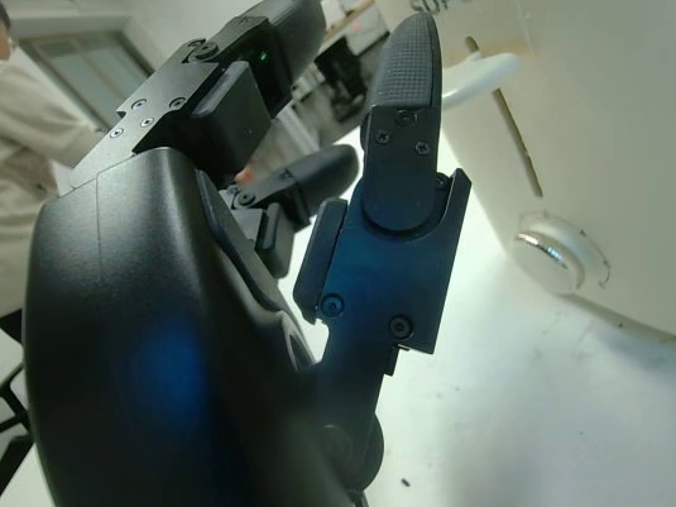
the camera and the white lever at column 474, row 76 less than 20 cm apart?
Yes.
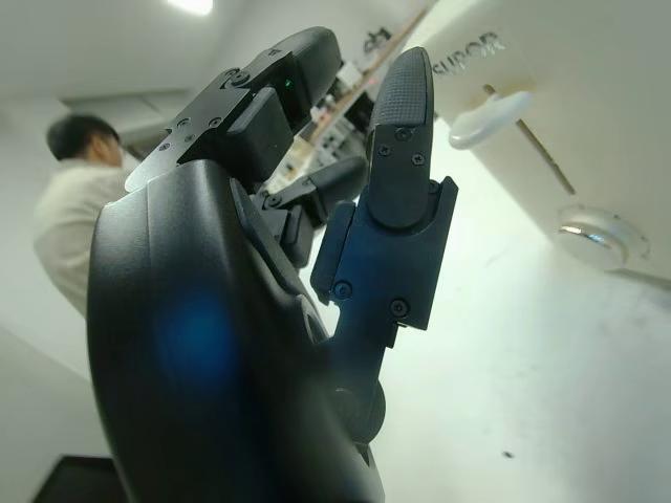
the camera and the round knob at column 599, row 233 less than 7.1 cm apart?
No.
